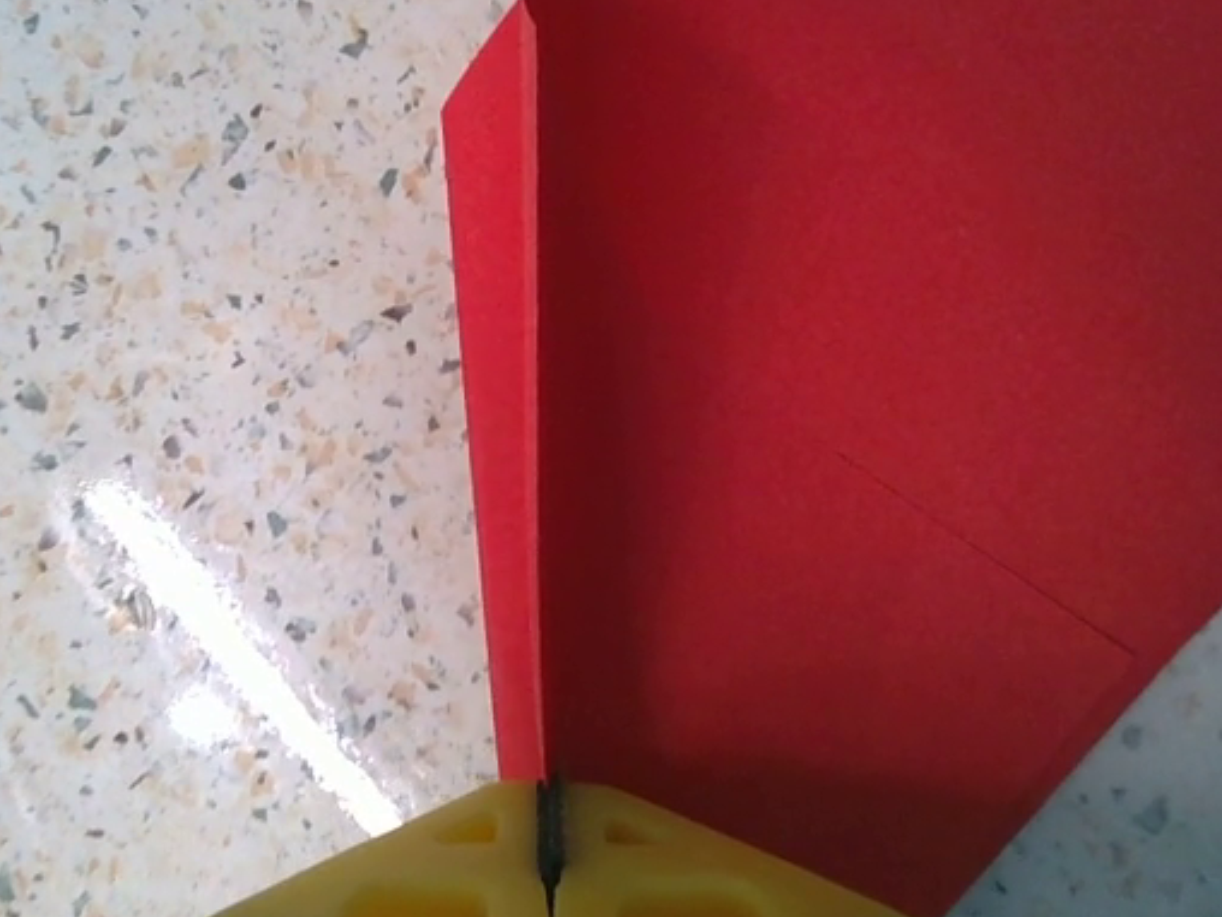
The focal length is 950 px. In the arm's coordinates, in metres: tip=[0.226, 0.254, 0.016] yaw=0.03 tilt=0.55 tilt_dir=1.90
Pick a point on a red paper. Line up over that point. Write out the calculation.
Red paper: at (903, 415)
Where the gripper would land: (566, 815)
Error right in the image ~ 0.035 m
Error up in the image ~ 0.042 m
Image right, in the arm's axes = (cos(yaw), sin(yaw)) = (cos(0.03), sin(0.03)) = (1.000, 0.030)
Image up, in the arm's axes = (-sin(yaw), cos(yaw)) = (-0.030, 1.000)
Move = error right * image right + error up * image up = 0.035 * (1.000, 0.030) + 0.042 * (-0.030, 1.000) = (0.034, 0.043) m
Goal = tip + move = (0.226, 0.254) + (0.034, 0.043) = (0.260, 0.297) m
Length of the move = sqrt(0.034**2 + 0.043**2) = 0.055 m
Lined up already (within 0.02 m)? 0.055 >= 0.02, so no
